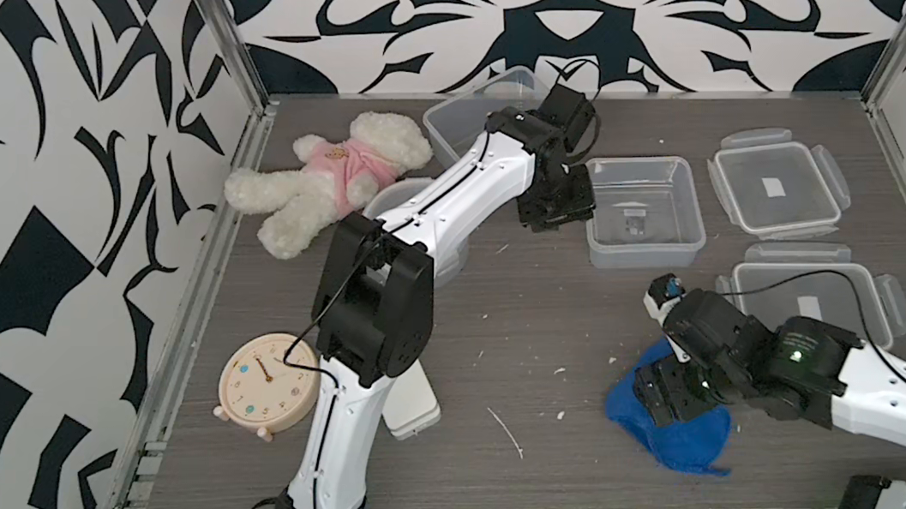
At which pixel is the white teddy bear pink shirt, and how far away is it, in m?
(333, 179), 0.994 m
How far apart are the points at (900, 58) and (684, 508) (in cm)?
86.5
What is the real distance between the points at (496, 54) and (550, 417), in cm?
64.5
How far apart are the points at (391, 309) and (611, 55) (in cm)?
77.8
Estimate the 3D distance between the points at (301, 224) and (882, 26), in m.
1.033
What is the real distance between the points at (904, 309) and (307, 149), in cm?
95.1
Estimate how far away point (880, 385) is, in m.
0.516
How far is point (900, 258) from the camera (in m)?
1.016
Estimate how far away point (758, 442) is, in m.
0.830
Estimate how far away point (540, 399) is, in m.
0.874
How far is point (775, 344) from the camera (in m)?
0.584
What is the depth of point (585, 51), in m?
1.175
